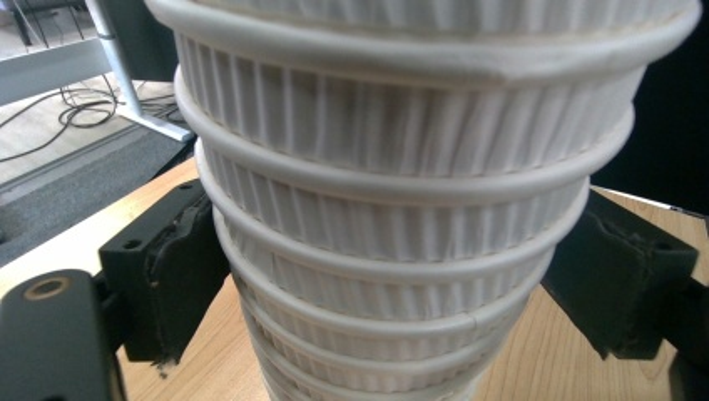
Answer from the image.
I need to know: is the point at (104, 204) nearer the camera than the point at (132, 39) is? yes
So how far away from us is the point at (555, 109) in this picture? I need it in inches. 1.5 in
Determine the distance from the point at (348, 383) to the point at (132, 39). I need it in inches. 75.6 in
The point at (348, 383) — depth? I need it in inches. 2.8 in
